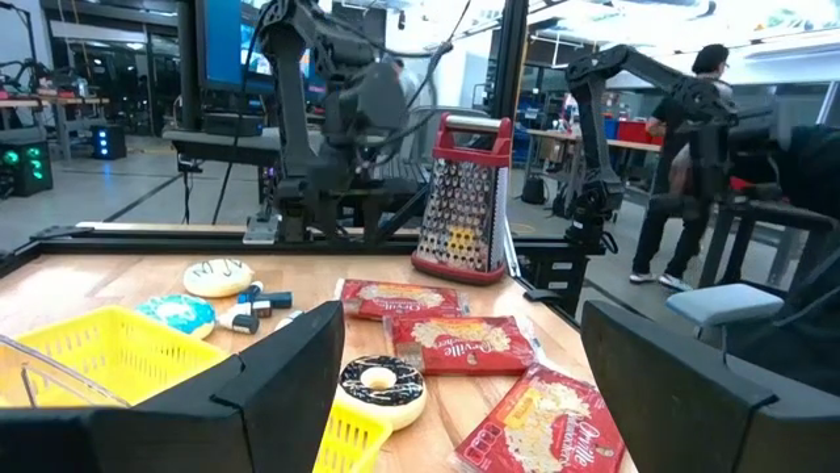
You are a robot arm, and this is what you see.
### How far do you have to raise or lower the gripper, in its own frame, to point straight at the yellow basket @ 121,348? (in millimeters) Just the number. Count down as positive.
166

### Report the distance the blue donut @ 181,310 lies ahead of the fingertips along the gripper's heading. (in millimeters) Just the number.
299

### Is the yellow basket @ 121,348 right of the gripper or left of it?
left

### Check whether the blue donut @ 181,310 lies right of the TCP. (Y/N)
N

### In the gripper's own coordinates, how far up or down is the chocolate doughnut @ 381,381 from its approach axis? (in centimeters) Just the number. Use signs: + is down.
18.2

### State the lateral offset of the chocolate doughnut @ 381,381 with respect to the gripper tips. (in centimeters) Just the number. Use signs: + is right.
-4.7

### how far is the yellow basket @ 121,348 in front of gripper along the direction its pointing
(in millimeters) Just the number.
228

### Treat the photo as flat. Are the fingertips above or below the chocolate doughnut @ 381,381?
above

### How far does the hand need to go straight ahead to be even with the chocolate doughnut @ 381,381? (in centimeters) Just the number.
20.5

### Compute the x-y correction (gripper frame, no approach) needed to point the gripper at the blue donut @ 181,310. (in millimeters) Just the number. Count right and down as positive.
-268, 167

